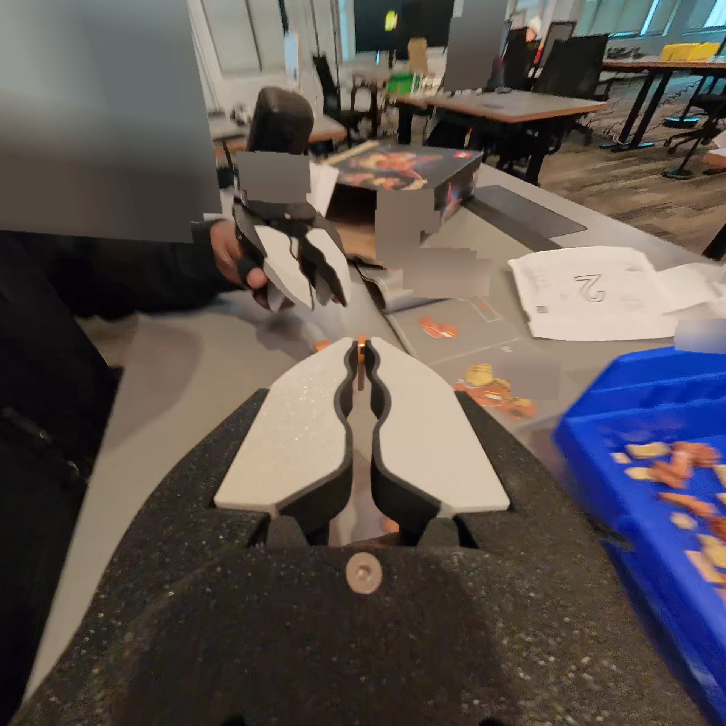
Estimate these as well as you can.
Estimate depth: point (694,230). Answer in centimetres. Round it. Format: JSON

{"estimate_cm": 218}

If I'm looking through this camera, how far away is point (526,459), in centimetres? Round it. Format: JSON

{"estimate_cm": 7}

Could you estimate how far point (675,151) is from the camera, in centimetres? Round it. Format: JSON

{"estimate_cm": 344}

